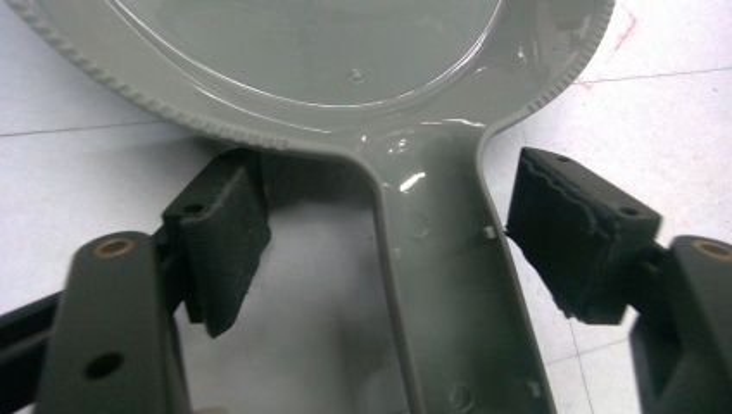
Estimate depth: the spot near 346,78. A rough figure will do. 11 cm
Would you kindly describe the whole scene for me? A shiny plastic item with a broad, rounded body and a ridged rim lies on a pale surface marked with thin lines. Its long handle extends towards the bottom of the view. Parts of a gripper can be seen on the left and right.
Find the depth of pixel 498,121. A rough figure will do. 10 cm
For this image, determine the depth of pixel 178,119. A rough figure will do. 7 cm
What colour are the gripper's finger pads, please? Black or very dark grey
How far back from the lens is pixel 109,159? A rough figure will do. 10 cm
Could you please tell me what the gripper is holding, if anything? Nothing; its jaws are open
